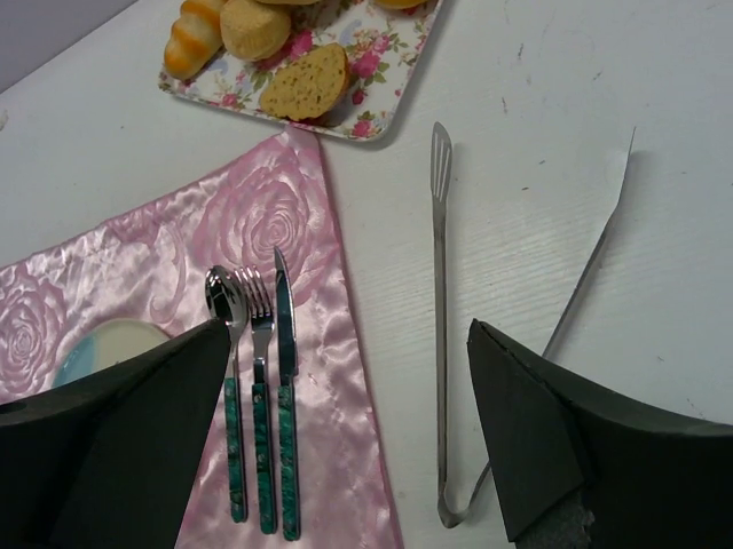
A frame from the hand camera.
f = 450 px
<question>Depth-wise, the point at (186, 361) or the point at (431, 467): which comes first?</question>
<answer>It's the point at (186, 361).</answer>
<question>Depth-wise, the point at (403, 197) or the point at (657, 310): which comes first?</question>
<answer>It's the point at (657, 310).</answer>
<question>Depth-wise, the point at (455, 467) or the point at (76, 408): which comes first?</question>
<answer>It's the point at (76, 408).</answer>
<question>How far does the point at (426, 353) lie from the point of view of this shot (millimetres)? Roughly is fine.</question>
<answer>It's 325 millimetres away.</answer>
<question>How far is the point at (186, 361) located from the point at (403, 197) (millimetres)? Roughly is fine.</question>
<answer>Straight line: 268 millimetres.</answer>
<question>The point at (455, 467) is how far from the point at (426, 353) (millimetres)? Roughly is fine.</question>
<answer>79 millimetres</answer>
